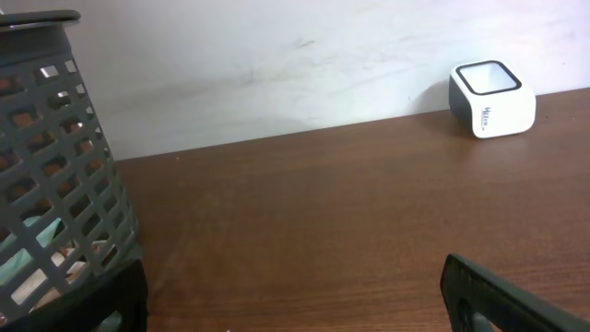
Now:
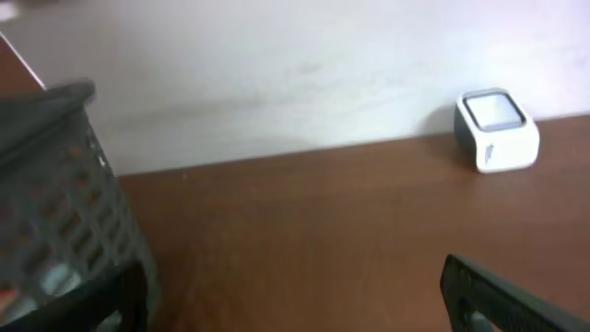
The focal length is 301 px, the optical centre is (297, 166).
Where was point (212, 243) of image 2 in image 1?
[201, 211]
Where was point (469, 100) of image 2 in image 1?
[463, 70]
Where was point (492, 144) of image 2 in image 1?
[488, 107]
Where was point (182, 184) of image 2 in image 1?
[175, 165]
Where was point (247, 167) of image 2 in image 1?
[241, 148]
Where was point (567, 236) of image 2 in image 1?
[570, 187]
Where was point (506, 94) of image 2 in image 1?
[500, 63]
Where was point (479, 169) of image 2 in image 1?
[476, 135]
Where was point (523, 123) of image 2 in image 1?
[518, 86]
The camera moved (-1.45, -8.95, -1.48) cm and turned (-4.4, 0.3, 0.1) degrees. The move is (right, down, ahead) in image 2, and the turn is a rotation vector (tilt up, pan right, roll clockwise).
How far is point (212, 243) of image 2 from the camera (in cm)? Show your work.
In image 1: (201, 211)
Lens distortion: small
Corrected for the turn = (201, 211) rotated by (4.4, -0.3, -0.1) degrees = (200, 188)
Shift in y = 188 − 243 = -55 px
Pixels from centre = 188 − 166 = 22 px
Depth = (focal length × move down − pixels from centre × move ahead) / shift = (301 × (-8.95) − 22 × (-1.48)) / (-55) = (-2693.95 − (-32.56)) / (-55) = -2661.39 / (-55) = 48.4 cm
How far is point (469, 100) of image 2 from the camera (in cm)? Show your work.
In image 1: (463, 70)
Lens distortion: small
Corrected for the turn = (463, 70) rotated by (4.4, -0.3, -0.1) degrees = (465, 44)
Shift in y = 44 − 100 = -56 px
Pixels from centre = 44 − 166 = -122 px
Depth = (focal length × move down − pixels from centre × move ahead) / shift = (301 × (-8.95) − (-122) × (-1.48)) / (-56) = (-2693.95 − 180.56) / (-56) = -2874.51 / (-56) = 51.3 cm
